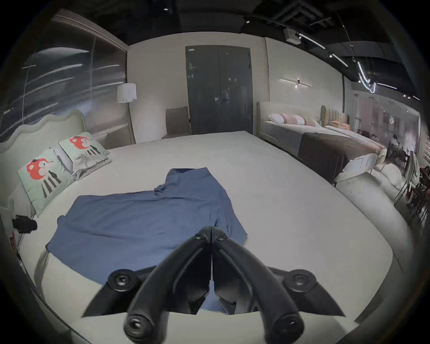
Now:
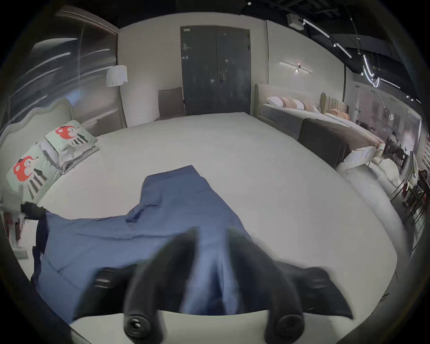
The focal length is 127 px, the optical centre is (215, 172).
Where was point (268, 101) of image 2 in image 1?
[269, 118]
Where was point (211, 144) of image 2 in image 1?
[212, 160]
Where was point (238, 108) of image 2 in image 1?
[241, 126]
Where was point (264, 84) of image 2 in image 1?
[265, 102]
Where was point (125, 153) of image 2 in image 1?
[138, 165]
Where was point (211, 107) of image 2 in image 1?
[215, 125]
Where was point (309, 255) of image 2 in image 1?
[290, 245]
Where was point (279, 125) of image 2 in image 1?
[280, 141]
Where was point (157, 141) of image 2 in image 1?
[166, 157]
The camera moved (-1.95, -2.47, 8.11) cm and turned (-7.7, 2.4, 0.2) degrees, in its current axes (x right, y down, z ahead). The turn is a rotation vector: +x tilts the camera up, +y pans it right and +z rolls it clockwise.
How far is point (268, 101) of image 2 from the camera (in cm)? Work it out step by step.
In image 1: (269, 118)
Lens distortion: too large to triangulate
Estimated depth ≈ 222.1 cm
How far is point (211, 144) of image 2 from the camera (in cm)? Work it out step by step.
In image 1: (212, 160)
Lens distortion: small
With the camera's turn undone = (212, 160) rotated by (7.7, -2.4, -0.2) degrees = (206, 142)
Shift in x = 206 - 211 = -5 px, too small to triangulate
Estimated depth ≈ 51.4 cm
